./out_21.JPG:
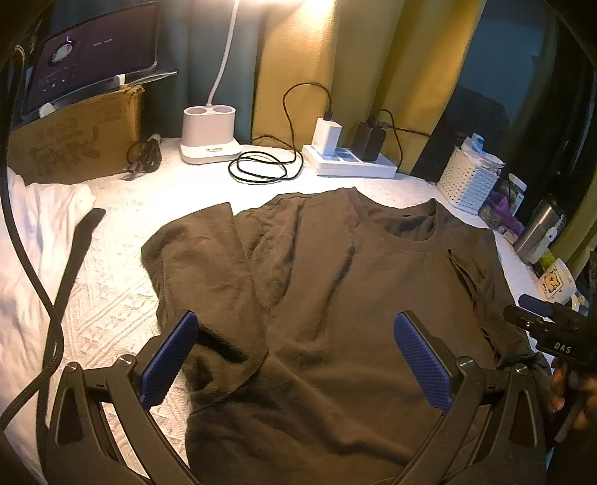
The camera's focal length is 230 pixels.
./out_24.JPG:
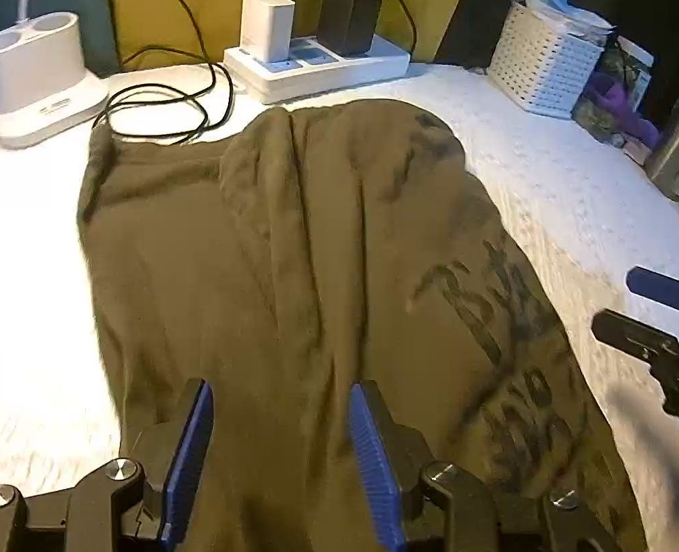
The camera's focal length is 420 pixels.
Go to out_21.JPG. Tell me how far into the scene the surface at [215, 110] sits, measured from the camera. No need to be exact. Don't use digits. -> three hundred thirty-one millimetres
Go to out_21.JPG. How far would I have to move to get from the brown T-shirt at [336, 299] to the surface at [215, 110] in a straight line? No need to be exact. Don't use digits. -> three hundred fifty-nine millimetres
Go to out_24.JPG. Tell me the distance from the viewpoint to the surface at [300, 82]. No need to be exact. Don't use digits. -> three hundred twenty-nine millimetres
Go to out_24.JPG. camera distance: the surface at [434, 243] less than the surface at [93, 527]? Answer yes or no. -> no
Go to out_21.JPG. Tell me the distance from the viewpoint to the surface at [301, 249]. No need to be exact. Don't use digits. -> two hundred thirty-eight millimetres
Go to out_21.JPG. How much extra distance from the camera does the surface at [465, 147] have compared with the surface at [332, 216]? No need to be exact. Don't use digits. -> sixty-seven millimetres
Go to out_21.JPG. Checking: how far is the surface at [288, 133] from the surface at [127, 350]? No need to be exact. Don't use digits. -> four hundred ten millimetres
